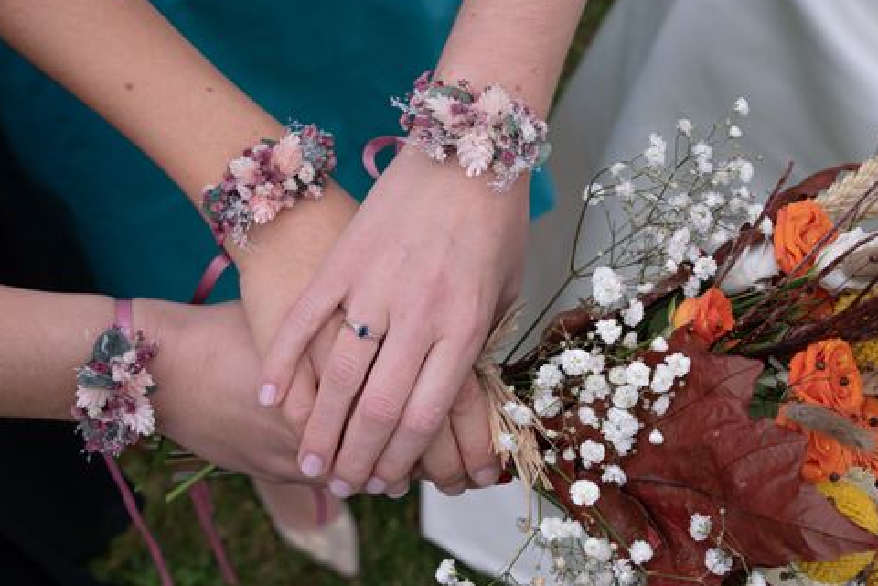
> Before I go further, how long is the white and pink flower bracelet at [116, 389]?
A: 62 centimeters
B: 7 centimeters
C: 30 centimeters
D: 15 centimeters
B: 7 centimeters
